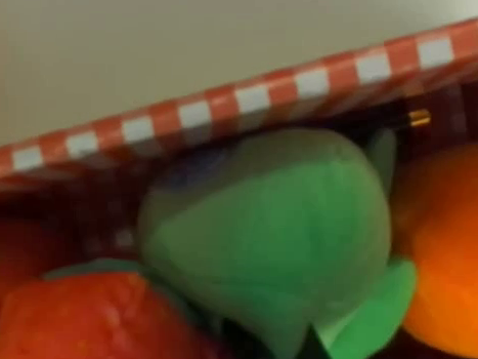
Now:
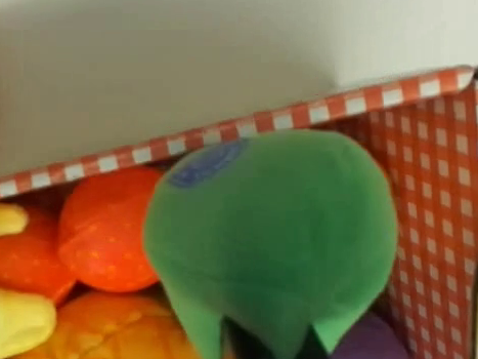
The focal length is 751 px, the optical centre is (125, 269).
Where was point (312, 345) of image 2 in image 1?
on the gripper
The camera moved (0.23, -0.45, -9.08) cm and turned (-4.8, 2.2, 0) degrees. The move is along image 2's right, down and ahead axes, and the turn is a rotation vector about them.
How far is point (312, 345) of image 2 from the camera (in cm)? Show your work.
Same point in image 1: it moves with the camera, so can't triangulate
Depth ≈ 14.9 cm
